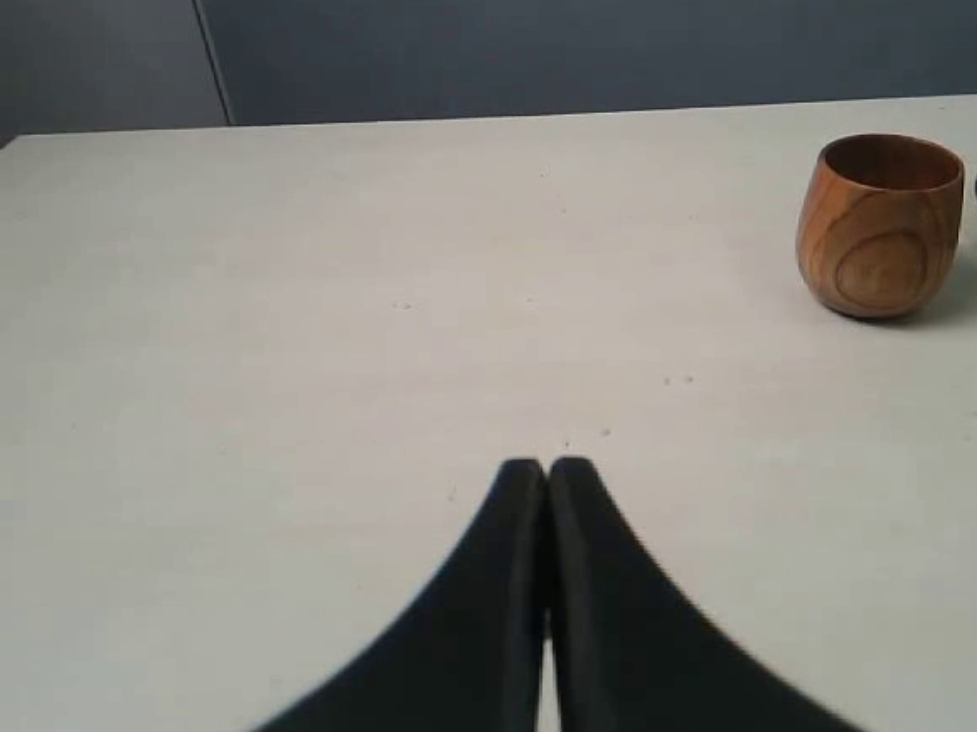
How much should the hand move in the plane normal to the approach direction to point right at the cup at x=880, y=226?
Right by 158 millimeters; down by 31 millimeters
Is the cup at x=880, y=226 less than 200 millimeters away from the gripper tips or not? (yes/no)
No
